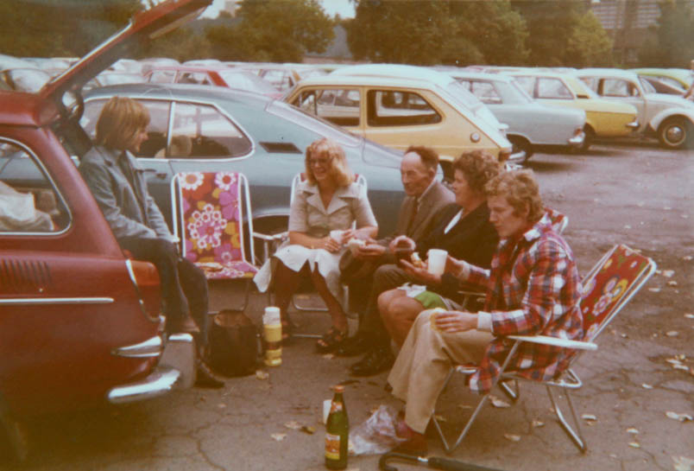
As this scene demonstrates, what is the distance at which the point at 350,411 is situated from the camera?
14.9 ft

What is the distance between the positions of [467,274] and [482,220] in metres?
0.36

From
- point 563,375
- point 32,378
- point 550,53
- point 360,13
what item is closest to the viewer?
point 32,378

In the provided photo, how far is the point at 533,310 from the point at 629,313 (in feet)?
10.4

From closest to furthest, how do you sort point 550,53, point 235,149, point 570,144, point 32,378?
point 32,378 < point 235,149 < point 570,144 < point 550,53

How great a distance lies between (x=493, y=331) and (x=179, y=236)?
3.02 m

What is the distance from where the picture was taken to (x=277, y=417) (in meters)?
4.44

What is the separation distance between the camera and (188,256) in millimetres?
5965

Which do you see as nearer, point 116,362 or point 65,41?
point 116,362

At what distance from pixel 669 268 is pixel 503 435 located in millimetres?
4539

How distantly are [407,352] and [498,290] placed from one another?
0.57 m

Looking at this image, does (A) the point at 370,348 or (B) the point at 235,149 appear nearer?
(A) the point at 370,348

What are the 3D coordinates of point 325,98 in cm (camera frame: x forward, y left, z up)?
(945, 25, 163)

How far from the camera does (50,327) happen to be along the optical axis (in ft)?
11.4

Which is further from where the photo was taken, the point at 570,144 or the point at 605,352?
the point at 570,144

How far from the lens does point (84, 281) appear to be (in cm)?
353

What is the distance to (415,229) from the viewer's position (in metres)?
5.15

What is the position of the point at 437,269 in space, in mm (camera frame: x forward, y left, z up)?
(4258, -482, -180)

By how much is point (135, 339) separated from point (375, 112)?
20.4 feet

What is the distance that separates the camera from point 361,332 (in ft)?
17.0

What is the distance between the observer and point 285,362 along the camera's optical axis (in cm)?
531

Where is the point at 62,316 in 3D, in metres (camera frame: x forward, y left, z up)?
(3.49, 1.25, -0.36)

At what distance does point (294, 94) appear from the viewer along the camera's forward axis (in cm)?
973
